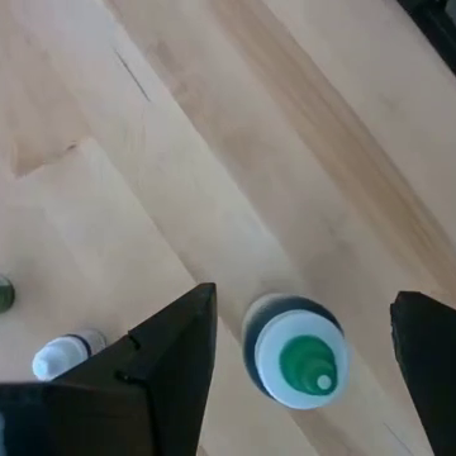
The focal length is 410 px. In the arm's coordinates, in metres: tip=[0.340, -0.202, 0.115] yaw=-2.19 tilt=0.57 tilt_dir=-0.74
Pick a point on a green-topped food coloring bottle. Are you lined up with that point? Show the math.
Green-topped food coloring bottle: pixel (295, 361)
Going straight down, the gripper lands at: (303, 305)
Gap right in the picture ≈ -0.003 m
Gap up in the picture ≈ -0.016 m
Picture right, in the arm's axes = (cos(yaw), sin(yaw)) = (cos(-2.19), sin(-2.19)) = (-0.580, -0.814)
Picture up, in the arm's axes = (-sin(yaw), cos(yaw)) = (0.814, -0.580)
Move = gap right · picture right + gap up · picture up = -0.003 · (-0.580, -0.814) + (-0.016) · (0.814, -0.580) = (-0.011, 0.012) m
Goal = tip + move = (0.340, -0.202) + (-0.011, 0.012) = (0.329, -0.190) m
Length of the move = √((-0.011)² + 0.012²) = 0.016 m
Lined up (within 0.02 m)? 0.016 < 0.02, so yes
